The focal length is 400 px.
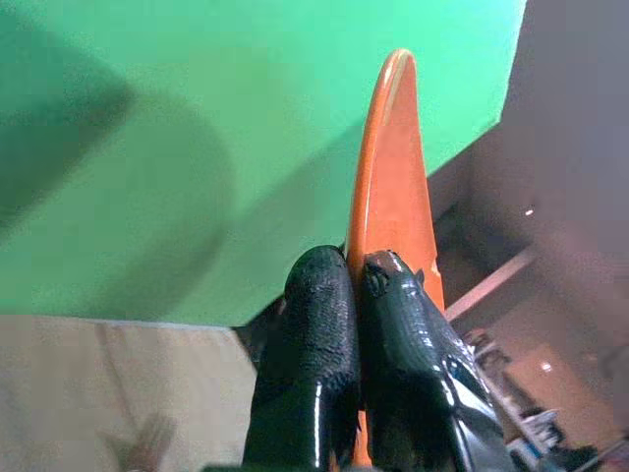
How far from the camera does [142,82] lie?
0.206 m

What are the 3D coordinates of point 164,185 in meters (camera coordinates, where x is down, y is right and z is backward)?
(-0.036, -0.108, -0.277)

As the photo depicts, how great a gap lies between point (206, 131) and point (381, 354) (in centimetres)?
23.1

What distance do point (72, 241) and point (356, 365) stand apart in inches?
10.48

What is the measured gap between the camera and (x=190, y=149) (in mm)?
265

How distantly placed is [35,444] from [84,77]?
23.1 centimetres

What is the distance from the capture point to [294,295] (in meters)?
0.072

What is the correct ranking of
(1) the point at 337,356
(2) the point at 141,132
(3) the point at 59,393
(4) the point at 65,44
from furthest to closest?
(3) the point at 59,393 > (2) the point at 141,132 > (4) the point at 65,44 > (1) the point at 337,356

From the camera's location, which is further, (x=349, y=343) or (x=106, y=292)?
(x=106, y=292)

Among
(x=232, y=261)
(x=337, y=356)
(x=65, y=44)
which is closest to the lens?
(x=337, y=356)

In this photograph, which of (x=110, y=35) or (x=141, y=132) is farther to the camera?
(x=141, y=132)

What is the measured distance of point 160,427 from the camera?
1.152 ft

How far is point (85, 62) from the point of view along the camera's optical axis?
18.2cm

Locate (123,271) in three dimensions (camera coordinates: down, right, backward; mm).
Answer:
(28, -160, -324)

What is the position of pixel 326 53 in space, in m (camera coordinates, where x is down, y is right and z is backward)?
(-0.125, 0.005, -0.272)

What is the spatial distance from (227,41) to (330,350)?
0.678 feet

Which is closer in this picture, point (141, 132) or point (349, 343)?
point (349, 343)

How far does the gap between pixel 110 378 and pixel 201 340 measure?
169 mm

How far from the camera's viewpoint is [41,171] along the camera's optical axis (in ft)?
0.698

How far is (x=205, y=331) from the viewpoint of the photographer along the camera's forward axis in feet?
1.734

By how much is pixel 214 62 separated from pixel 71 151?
0.301ft

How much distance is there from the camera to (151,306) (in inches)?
15.64

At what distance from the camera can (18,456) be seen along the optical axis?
24.4 cm
